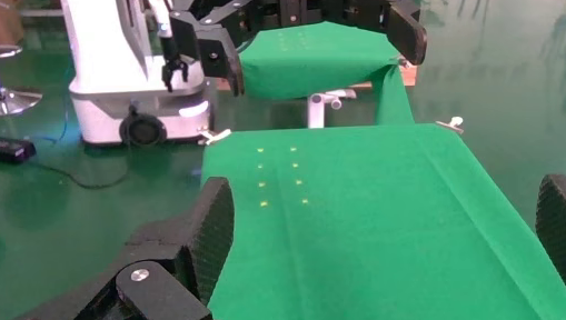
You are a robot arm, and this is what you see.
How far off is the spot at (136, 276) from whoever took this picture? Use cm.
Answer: About 10.4 centimetres.
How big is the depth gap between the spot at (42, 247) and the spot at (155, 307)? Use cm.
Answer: About 167.8 centimetres.
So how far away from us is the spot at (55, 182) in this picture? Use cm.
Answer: About 209.6 centimetres.
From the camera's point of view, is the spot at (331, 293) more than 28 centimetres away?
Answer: Yes.
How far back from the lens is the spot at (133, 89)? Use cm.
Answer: About 218.6 centimetres.
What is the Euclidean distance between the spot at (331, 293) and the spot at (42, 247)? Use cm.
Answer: About 139.2 centimetres.
